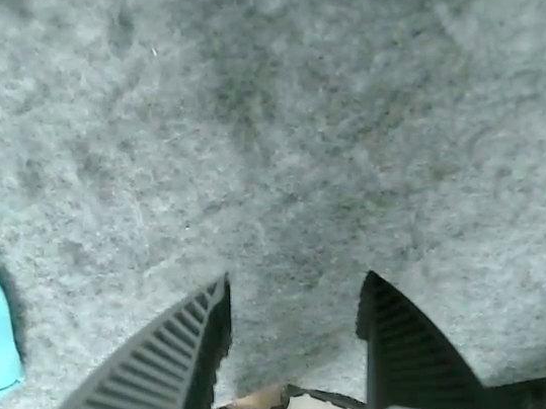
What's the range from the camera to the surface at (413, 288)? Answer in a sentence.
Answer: The surface at (413, 288) sits about 0.186 m away.
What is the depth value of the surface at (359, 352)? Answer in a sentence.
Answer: I'd estimate 0.215 m.
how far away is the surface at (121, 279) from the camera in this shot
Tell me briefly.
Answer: Looks like 0.172 m.
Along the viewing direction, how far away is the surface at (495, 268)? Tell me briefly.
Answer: Maybe 0.180 m.
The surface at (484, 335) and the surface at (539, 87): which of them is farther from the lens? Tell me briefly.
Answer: the surface at (484, 335)
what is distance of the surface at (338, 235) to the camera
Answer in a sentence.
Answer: I'd estimate 0.164 m.
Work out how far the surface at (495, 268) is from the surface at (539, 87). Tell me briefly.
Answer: About 0.078 m.
